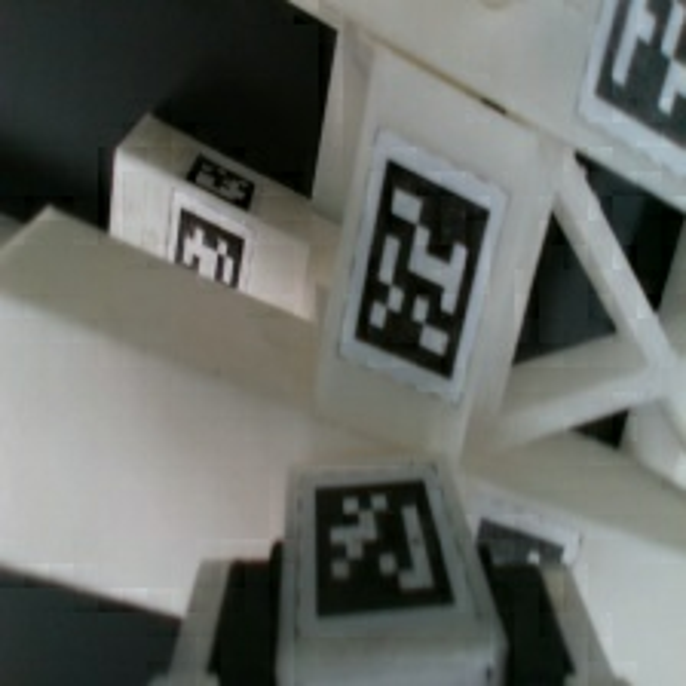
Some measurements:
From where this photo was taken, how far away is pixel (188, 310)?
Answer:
10.1 cm
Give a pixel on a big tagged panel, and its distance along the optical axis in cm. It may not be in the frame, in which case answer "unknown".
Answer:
(424, 261), 9.1 cm
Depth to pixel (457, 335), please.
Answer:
9.4 cm
